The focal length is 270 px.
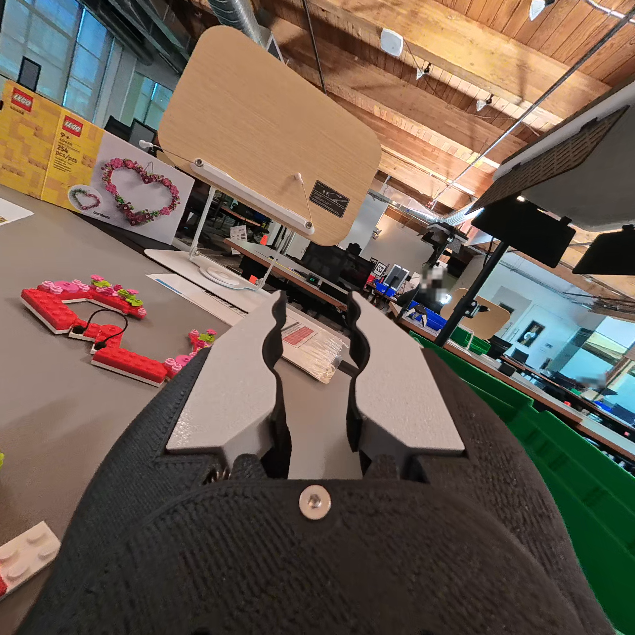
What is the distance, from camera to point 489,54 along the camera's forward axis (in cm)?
258.9

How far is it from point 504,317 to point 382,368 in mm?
1893

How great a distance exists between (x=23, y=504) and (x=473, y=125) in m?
5.11

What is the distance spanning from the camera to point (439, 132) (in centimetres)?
384.6

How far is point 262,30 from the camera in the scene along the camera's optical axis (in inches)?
133.02

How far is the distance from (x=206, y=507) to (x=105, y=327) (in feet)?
0.75

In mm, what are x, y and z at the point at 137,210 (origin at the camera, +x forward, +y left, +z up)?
(489, 331, 196)

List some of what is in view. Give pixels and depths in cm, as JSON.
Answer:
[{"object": "white plate", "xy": [24, 553], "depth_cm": 9.8}, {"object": "set box", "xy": [68, 158], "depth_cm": 41.2}]

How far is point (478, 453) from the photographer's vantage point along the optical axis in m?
0.06

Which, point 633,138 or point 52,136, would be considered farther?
point 52,136

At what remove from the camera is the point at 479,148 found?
3.79 m

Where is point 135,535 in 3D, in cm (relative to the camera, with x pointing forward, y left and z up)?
(4.6, 3.1, -3.8)

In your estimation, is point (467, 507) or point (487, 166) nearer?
point (467, 507)

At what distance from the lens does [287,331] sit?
1.441ft

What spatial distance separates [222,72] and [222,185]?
172 millimetres

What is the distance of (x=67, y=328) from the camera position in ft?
0.67

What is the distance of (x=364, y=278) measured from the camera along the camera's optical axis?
11.246 feet

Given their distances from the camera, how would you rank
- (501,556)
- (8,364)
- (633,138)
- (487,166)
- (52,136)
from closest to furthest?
(501,556)
(8,364)
(633,138)
(52,136)
(487,166)
